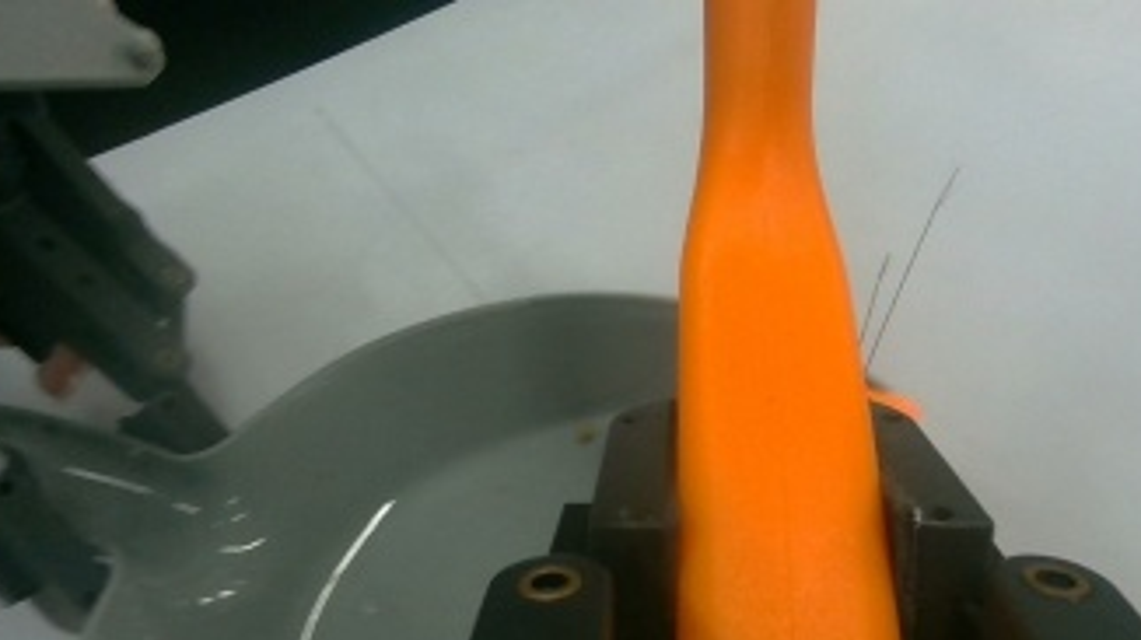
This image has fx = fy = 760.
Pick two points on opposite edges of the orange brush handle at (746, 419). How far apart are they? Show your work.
Real span ≈ 2.3 cm
Endpoints: (680, 419), (869, 419)
Span in the image = 869 - 680 = 189 px
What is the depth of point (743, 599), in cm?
7.9
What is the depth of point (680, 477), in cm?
9.0
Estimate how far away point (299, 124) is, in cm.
34.1
